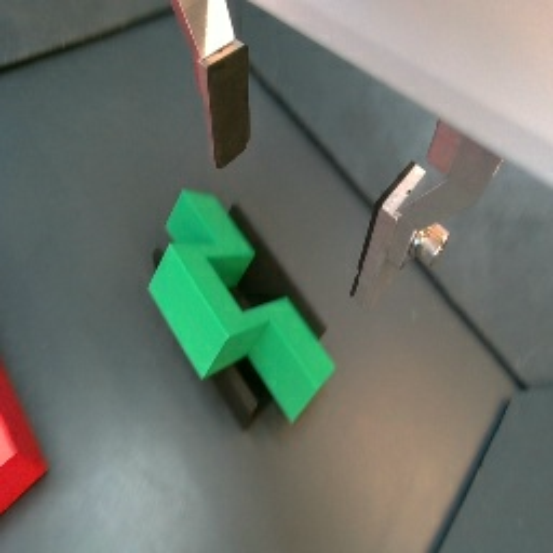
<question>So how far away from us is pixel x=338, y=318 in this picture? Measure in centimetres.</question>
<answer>32.7 centimetres</answer>
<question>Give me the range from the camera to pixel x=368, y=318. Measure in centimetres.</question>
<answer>33.3 centimetres</answer>
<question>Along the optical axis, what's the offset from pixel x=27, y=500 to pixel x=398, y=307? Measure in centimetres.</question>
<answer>11.6 centimetres</answer>
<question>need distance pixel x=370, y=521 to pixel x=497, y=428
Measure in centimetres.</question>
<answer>14.8 centimetres</answer>
